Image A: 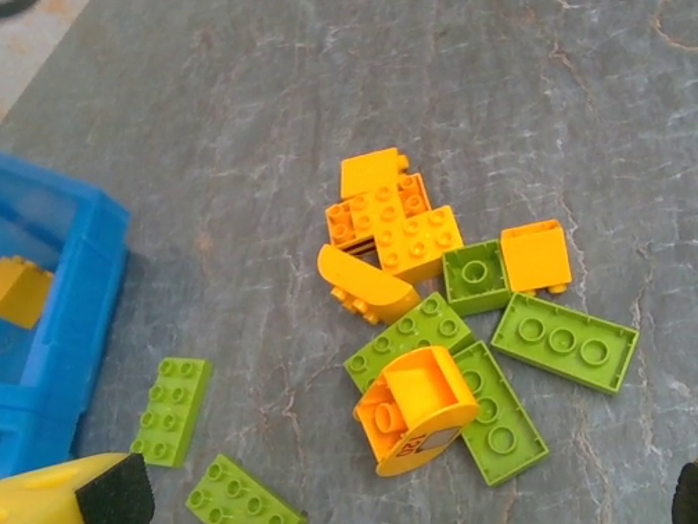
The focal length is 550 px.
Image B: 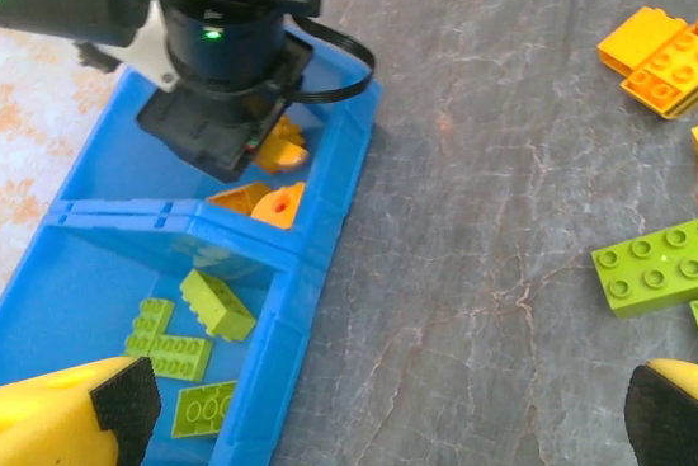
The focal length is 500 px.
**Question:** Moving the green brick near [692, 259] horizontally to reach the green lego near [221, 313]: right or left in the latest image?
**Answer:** left

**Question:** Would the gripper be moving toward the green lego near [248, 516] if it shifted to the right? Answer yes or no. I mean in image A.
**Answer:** no

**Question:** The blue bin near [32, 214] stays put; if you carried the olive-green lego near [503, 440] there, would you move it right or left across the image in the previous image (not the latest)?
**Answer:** left

